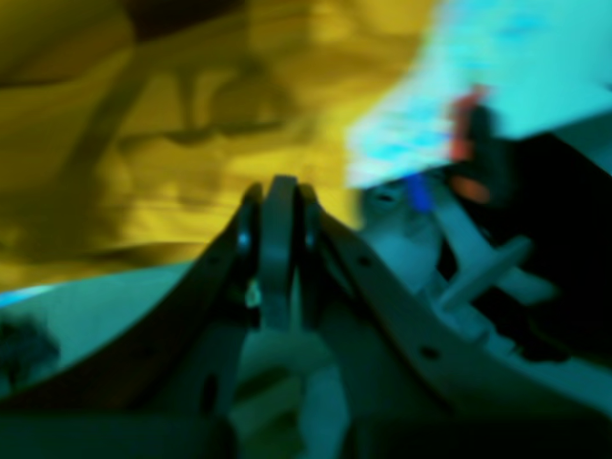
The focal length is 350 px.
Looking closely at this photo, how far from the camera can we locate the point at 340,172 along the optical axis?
8.47 inches

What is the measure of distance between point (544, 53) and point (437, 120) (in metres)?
0.10

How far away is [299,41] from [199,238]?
108mm

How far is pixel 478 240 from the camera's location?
71.5 cm

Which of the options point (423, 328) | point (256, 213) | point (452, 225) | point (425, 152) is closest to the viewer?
point (423, 328)

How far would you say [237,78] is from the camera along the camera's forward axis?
5.91 inches

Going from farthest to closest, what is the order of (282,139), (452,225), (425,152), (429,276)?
(429,276) > (452,225) > (425,152) > (282,139)

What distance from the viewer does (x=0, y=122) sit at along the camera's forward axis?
11.5cm

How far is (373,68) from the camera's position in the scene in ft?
0.58

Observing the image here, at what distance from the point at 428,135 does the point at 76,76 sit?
0.675ft

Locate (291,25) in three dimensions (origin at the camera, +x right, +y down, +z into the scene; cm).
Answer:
(-0.6, -8.5, 14.5)

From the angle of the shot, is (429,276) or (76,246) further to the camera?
(429,276)

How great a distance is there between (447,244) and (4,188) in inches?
39.21

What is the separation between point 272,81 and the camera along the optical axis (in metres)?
0.16

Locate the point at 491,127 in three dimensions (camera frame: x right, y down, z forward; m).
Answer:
(0.120, -0.066, 0.235)

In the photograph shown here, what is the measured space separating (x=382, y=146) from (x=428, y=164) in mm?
58

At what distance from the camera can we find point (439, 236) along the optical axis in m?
0.94

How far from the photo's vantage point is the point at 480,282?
24.68 inches

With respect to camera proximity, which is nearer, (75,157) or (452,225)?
(75,157)

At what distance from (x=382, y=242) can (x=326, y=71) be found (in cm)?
68.5

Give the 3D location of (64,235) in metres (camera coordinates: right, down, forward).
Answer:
(-0.107, 0.003, 0.148)

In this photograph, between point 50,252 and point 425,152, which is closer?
point 50,252

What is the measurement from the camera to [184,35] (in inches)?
5.01
